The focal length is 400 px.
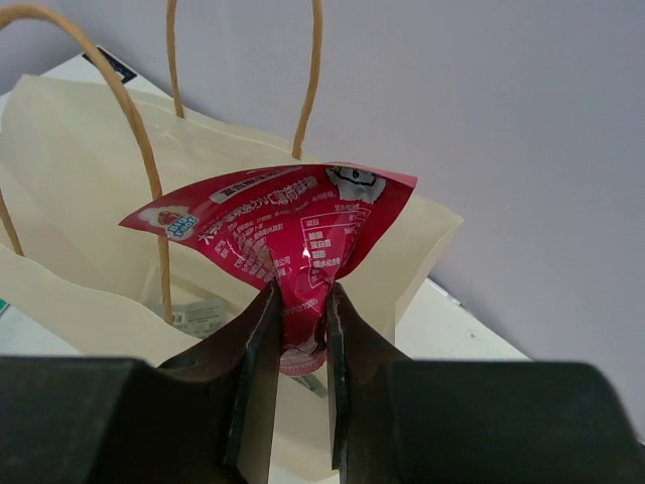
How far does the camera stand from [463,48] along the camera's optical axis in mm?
292

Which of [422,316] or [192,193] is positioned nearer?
[192,193]

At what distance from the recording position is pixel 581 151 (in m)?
0.285

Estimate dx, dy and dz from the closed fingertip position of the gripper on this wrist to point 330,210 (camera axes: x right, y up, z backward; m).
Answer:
(0.009, 0.030, 0.013)

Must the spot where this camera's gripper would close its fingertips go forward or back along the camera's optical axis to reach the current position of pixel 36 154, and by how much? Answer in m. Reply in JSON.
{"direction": "forward", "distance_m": 0.072}

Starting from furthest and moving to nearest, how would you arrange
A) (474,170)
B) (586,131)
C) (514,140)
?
(474,170) → (514,140) → (586,131)

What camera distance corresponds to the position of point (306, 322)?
0.130m

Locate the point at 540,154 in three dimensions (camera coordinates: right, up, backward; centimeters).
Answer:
(17.1, 7.3, -30.7)

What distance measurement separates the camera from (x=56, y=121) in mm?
227

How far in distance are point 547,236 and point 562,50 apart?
16.4 centimetres

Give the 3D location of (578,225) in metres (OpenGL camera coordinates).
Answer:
(0.213, 0.019, -0.326)

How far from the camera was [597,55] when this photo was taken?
240 millimetres

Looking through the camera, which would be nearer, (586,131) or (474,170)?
(586,131)

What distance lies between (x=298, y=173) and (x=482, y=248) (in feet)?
1.109

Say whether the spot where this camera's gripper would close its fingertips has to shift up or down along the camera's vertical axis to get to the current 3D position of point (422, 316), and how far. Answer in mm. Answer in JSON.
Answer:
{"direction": "down", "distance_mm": 68}

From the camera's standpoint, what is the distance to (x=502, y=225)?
384 millimetres

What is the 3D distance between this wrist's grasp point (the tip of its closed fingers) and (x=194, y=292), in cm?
36.5

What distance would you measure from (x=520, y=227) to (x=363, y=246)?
28.9 centimetres

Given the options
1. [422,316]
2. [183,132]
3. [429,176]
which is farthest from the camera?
[422,316]

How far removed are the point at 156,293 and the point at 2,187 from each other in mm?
273

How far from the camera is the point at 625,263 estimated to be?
320mm

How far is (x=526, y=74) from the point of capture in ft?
0.901

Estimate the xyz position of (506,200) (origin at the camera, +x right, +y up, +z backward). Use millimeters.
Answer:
(168, 44, -359)

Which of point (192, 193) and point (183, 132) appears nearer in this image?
point (192, 193)

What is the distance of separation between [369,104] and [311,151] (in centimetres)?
13.7

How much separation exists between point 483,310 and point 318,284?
42.1 cm

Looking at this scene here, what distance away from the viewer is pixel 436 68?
31.8 centimetres
